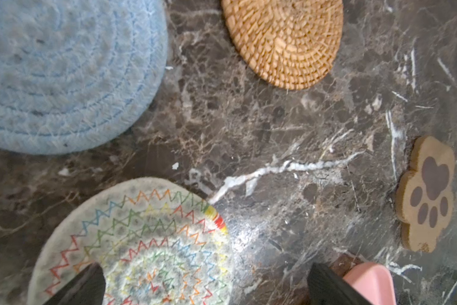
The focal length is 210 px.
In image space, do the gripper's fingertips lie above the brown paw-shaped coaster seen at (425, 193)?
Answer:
No.
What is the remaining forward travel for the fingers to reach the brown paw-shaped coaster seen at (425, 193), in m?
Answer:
Around 0.127m.
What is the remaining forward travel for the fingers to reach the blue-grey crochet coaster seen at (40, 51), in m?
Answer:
Around 0.035m.
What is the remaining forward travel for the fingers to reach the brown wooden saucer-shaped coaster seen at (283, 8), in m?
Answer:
Around 0.104m.
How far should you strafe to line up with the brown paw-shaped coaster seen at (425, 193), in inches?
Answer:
Right by 9.6in.
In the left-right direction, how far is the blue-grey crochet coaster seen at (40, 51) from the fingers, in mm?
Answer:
Left by 71mm.
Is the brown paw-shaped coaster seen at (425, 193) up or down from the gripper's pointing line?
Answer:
Down.
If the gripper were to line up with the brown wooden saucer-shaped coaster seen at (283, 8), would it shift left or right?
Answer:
Right.
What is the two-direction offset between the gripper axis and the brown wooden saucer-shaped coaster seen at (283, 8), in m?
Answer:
Right by 0.051m, up by 0.108m.
